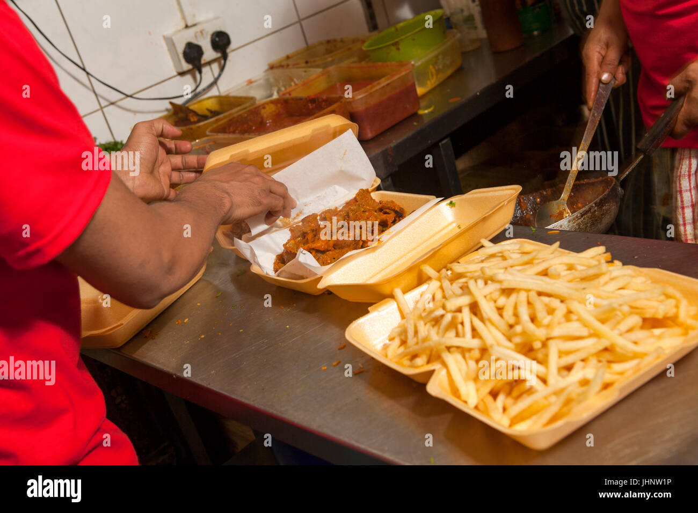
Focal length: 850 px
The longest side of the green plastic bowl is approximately 0.18 m.
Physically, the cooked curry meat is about 0.20 m in length.
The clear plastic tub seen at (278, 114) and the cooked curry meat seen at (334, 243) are 0.57 m apart.
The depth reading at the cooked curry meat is 1.26 m.
